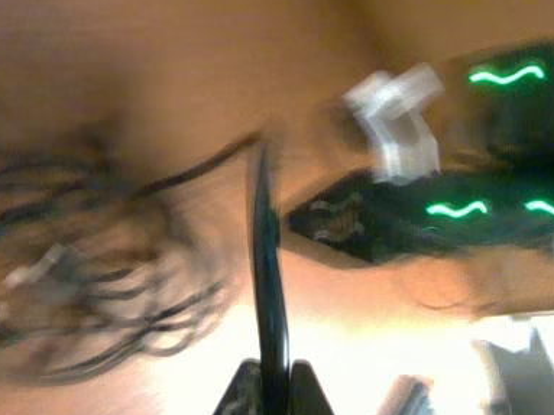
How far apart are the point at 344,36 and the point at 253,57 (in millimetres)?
204

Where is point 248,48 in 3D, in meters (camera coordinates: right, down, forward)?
(-0.031, -0.173, 0.517)

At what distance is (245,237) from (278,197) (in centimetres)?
6.8

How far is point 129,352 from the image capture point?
0.341 m

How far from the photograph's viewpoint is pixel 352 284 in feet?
1.767

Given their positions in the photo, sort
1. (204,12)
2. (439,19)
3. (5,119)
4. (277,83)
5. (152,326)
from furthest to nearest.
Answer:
(439,19)
(277,83)
(204,12)
(152,326)
(5,119)

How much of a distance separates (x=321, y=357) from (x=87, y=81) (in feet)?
1.098

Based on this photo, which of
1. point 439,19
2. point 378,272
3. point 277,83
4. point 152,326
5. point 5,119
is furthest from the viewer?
point 439,19

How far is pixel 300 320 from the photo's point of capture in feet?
1.532

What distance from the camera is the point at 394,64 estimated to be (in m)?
0.744

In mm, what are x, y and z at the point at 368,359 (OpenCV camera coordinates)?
(103, 171, 523)

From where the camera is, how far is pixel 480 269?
788 millimetres

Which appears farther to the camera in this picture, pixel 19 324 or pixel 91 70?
pixel 91 70

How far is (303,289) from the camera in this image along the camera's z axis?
18.88 inches

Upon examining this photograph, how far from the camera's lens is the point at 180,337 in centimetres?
37.2

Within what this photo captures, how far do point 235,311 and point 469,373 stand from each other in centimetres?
43.9

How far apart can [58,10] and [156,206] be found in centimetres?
17.0

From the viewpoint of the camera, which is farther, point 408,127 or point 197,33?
point 197,33

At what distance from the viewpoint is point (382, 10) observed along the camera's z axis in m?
0.705

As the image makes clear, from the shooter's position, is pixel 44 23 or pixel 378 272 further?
pixel 378 272

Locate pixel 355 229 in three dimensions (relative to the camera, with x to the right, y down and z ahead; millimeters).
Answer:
(56, 16, 333)

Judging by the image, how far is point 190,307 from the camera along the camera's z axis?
0.385 metres

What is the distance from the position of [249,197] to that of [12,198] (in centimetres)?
21.1
